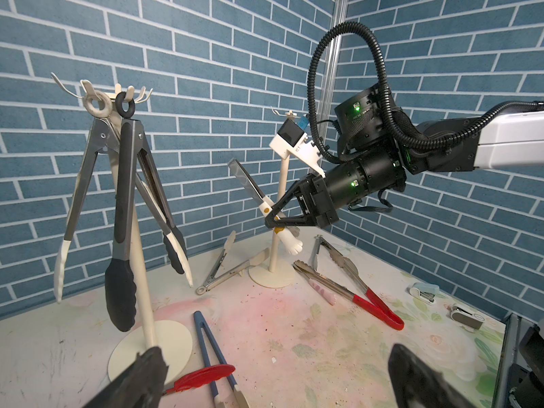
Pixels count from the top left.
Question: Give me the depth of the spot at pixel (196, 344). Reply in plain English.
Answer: 0.439 metres or so.

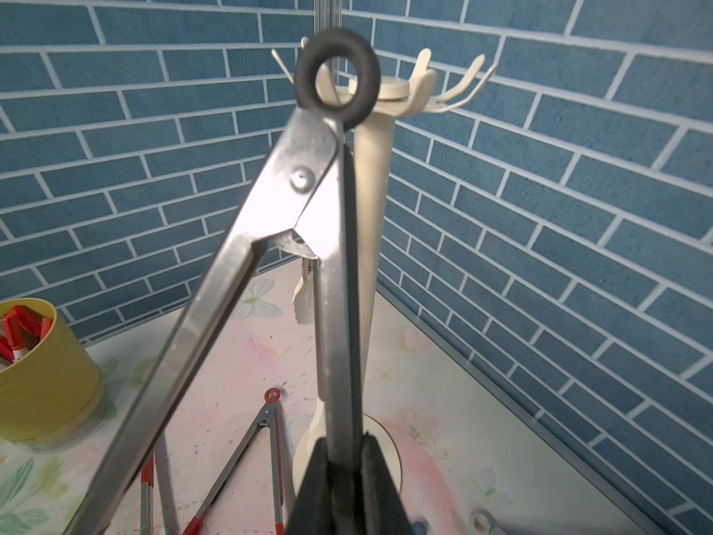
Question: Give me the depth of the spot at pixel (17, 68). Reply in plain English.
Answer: 0.331 metres or so.

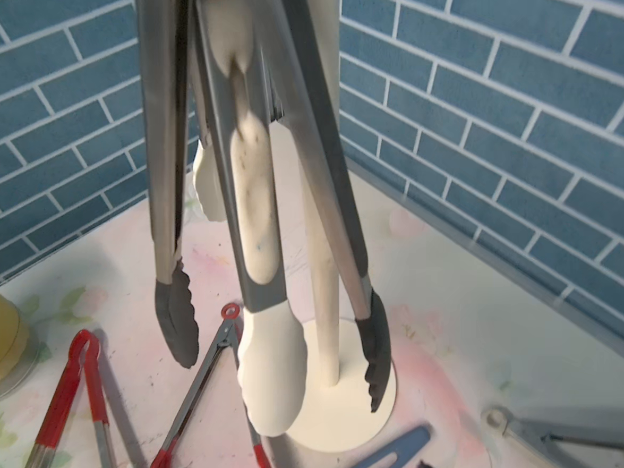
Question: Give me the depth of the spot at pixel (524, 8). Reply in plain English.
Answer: 0.360 metres or so.

